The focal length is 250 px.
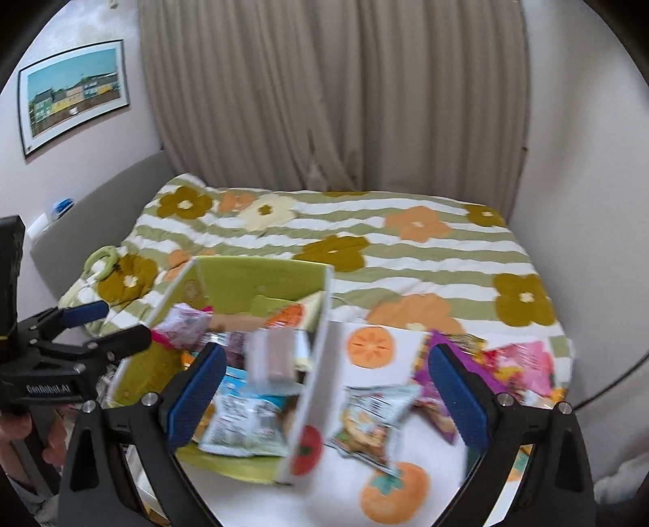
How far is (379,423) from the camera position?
25.0cm

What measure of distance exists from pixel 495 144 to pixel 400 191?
0.632 m

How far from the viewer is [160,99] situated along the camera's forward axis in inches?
40.97

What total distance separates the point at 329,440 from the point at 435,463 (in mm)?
157

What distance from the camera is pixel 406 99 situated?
94.9cm

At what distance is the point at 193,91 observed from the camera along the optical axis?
104.6 centimetres

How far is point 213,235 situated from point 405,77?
1207 mm

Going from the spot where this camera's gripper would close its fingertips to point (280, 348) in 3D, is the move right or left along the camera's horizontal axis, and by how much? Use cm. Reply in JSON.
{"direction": "left", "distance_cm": 5.9}

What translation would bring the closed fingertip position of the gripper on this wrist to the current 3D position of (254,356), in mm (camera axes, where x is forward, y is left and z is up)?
(179, 95, -70)

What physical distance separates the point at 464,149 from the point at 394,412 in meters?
1.353

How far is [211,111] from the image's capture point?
1.165 meters

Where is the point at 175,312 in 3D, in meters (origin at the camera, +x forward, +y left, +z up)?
(0.325, 0.227, -0.055)

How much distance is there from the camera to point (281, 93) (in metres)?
1.028

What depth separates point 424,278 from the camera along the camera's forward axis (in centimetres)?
77.8

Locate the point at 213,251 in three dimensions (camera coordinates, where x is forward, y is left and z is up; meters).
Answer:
(0.980, 0.476, 0.106)

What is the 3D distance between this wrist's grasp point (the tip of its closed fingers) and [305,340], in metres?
0.211

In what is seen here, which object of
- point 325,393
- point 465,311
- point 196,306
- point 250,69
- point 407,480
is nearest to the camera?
point 407,480

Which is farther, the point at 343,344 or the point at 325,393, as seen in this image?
the point at 343,344

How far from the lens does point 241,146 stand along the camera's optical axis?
1.314 metres

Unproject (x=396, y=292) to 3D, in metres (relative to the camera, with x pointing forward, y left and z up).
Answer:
(0.736, -0.216, -0.048)

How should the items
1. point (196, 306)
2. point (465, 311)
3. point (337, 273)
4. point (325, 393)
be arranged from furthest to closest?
1. point (337, 273)
2. point (465, 311)
3. point (196, 306)
4. point (325, 393)

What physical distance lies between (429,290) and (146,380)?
0.758 m

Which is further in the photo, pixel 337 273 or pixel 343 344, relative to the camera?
pixel 337 273

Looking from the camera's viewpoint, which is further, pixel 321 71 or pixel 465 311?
pixel 321 71

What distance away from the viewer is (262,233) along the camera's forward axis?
1039 millimetres

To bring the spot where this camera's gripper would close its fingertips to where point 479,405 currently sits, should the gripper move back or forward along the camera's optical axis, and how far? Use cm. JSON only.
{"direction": "back", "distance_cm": 6.5}

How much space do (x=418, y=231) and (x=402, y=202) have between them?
22.8 centimetres
